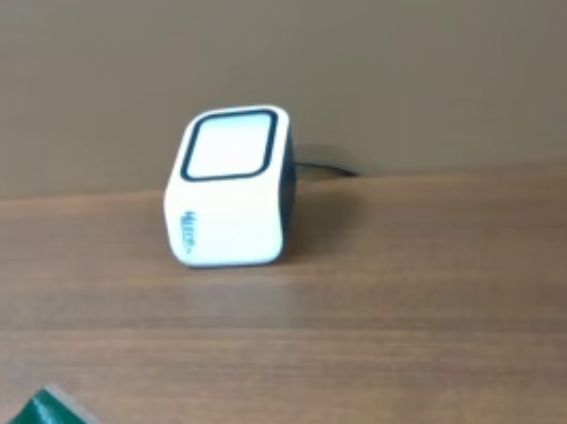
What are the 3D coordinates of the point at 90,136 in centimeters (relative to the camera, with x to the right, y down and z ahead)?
(-19.1, -7.5, 68.7)

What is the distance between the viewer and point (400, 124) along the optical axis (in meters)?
0.62

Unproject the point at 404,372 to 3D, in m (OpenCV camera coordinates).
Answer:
(0.069, 0.091, 0.394)

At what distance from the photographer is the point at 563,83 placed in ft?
1.88

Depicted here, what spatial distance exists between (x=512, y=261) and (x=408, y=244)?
3.12 inches

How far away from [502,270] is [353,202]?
0.17m

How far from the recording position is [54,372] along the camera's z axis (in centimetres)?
44.9

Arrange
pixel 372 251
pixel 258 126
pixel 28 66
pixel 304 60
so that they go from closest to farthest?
pixel 372 251, pixel 258 126, pixel 304 60, pixel 28 66

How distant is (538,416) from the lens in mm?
347

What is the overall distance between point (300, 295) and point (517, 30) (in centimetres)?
28.5

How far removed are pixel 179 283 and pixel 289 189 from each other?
4.66 inches

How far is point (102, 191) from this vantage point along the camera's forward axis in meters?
0.72

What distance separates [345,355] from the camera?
416mm

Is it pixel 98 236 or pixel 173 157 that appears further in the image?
pixel 173 157

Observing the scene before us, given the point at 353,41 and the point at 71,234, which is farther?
the point at 71,234

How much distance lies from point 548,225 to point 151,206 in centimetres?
35.8

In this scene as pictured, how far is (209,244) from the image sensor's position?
52.8cm

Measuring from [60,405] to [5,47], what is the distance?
41.4 cm

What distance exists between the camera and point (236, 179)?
0.52 meters

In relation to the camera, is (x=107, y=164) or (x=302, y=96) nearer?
(x=302, y=96)

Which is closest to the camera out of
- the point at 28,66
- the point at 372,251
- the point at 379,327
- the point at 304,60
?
the point at 379,327

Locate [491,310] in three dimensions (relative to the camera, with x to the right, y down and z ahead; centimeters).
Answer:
(13.1, 6.2, 43.2)

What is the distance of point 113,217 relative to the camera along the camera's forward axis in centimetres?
65.7
